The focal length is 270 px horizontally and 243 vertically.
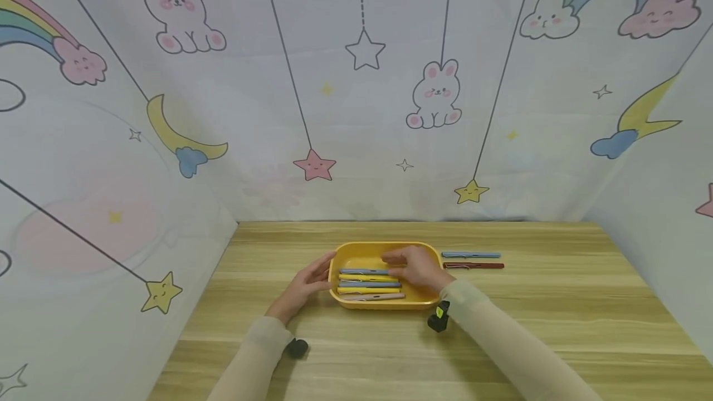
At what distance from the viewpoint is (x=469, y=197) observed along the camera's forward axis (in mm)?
726

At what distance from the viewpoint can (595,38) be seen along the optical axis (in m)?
0.461

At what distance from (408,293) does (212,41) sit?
658mm

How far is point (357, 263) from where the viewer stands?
651 millimetres

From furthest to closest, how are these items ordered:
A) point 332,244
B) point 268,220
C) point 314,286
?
point 268,220 → point 332,244 → point 314,286

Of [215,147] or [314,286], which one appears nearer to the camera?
[314,286]

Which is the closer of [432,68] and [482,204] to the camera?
[432,68]

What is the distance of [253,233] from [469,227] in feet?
1.984

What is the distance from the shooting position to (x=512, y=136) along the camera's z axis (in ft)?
1.958

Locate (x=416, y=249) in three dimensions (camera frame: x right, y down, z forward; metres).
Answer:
(0.115, 0.113, 0.566)

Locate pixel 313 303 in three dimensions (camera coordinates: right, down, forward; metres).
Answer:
(-0.107, 0.255, 0.608)

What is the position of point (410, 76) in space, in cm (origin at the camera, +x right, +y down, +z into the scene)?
(8.8, -24.8, 49.3)

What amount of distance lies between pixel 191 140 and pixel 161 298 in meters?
0.374

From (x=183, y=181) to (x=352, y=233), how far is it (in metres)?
0.422

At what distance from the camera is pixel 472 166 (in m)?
0.655

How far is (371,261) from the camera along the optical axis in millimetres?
650

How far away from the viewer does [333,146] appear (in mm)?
628

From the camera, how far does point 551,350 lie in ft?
1.223

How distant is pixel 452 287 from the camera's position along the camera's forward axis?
1.610 feet

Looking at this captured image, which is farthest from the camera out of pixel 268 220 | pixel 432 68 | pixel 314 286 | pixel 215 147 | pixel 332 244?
pixel 268 220

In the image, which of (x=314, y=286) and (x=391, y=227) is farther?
(x=391, y=227)

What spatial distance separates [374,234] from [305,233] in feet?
0.641

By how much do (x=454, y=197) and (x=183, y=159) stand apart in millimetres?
658
